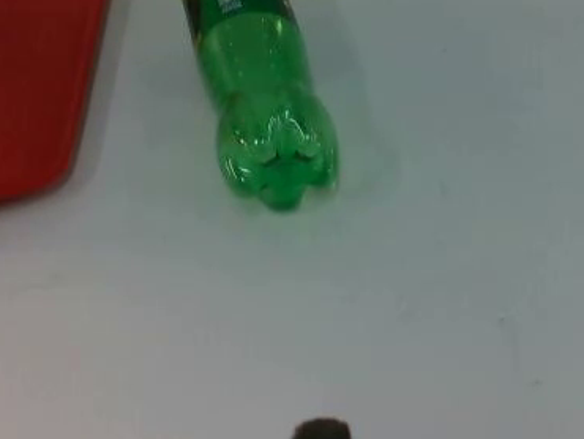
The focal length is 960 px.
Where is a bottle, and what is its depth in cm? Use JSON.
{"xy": [275, 130], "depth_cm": 47.6}
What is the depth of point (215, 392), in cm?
43.6
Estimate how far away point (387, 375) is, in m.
0.441
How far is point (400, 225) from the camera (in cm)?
49.8
